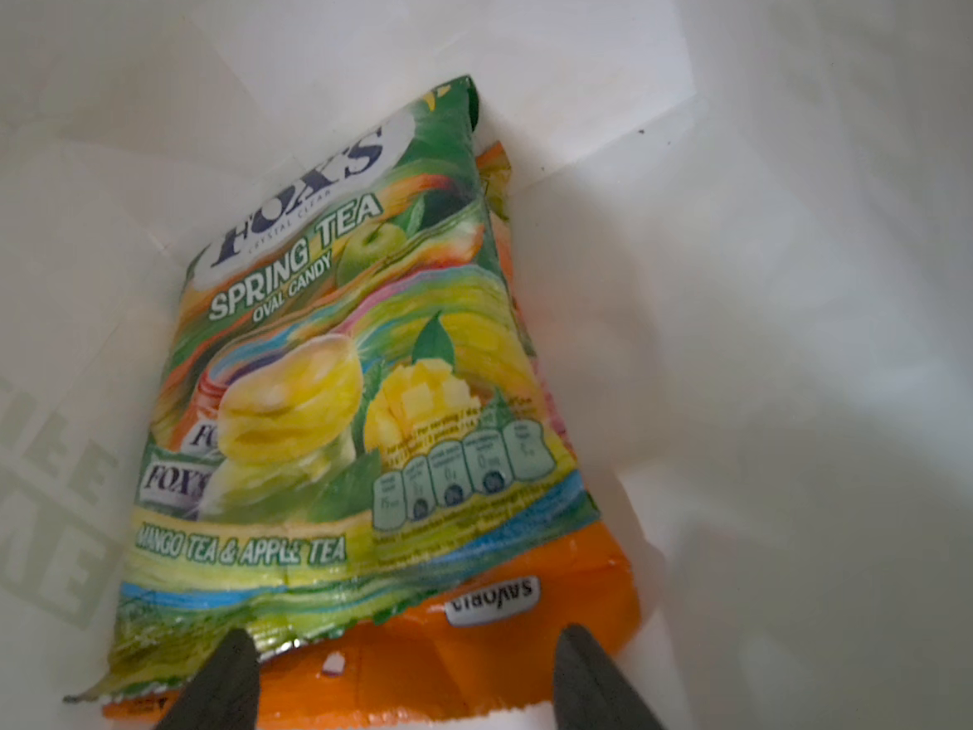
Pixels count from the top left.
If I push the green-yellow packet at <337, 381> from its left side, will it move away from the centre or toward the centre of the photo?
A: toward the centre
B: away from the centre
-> A: toward the centre
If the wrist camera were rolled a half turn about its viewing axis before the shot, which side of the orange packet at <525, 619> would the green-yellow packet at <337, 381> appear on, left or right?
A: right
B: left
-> A: right
